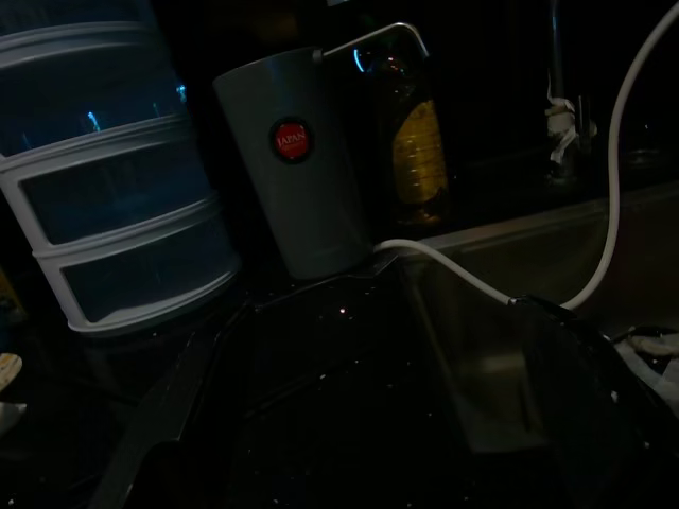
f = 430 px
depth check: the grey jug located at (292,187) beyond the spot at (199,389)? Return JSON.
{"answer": true}
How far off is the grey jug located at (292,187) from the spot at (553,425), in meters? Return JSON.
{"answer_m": 0.397}
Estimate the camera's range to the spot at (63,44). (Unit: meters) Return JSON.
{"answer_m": 0.431}
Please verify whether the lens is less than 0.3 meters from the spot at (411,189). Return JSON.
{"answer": false}
